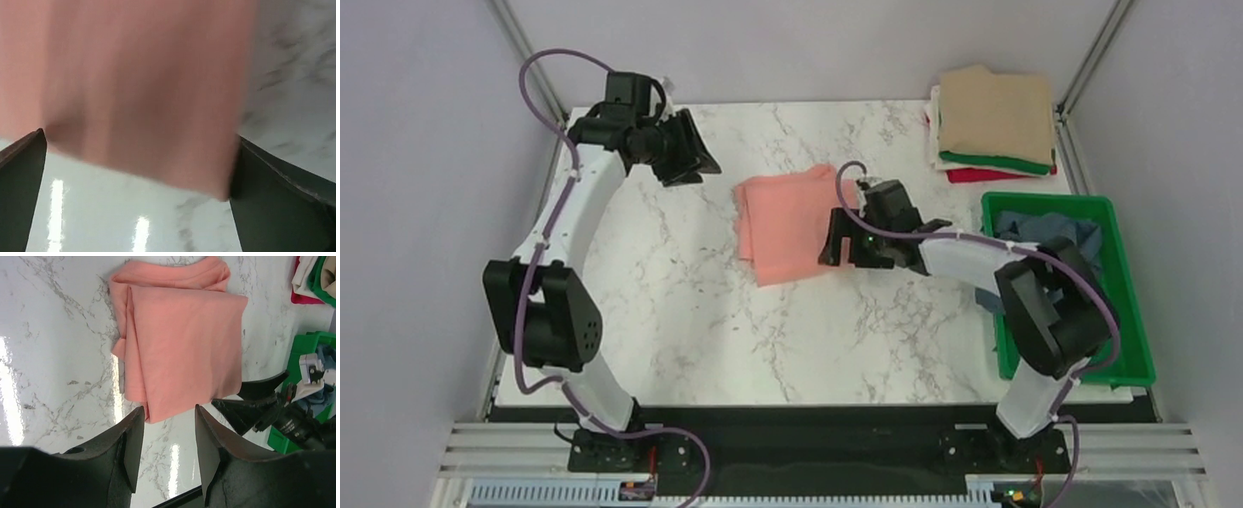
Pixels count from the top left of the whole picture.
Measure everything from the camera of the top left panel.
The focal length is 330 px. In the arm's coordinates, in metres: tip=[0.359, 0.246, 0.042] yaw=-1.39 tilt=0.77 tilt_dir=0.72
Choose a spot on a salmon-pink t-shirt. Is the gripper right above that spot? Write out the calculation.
Salmon-pink t-shirt: at (70, 16)
Where the gripper would land: (141, 133)
Error right in the image ≈ -0.038 m
Error up in the image ≈ 0.055 m
Image right, in the arm's axes = (cos(yaw), sin(yaw)) = (cos(-1.39), sin(-1.39)) = (0.180, -0.984)
Image up, in the arm's axes = (-sin(yaw), cos(yaw)) = (0.984, 0.180)
Move = error right * image right + error up * image up = -0.038 * (0.180, -0.984) + 0.055 * (0.984, 0.180) = (0.047, 0.047) m
New position = tip + move = (0.359, 0.246) + (0.047, 0.047) = (0.406, 0.293) m
Length of the move = sqrt(0.047^2 + 0.047^2) = 0.066 m
Lined up (within 0.02 m)? 0.066 >= 0.02, so no
